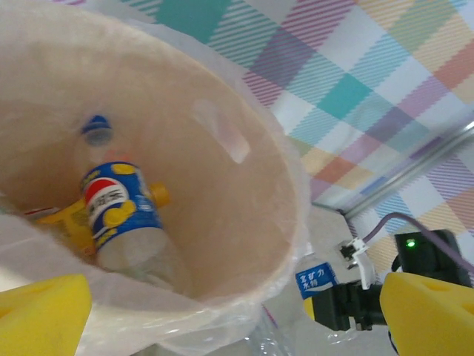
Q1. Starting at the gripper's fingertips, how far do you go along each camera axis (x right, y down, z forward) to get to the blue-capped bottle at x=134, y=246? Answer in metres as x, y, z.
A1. -0.074, 0.015, 0.124

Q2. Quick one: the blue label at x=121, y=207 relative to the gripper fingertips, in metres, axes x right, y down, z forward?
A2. -0.091, -0.012, 0.141

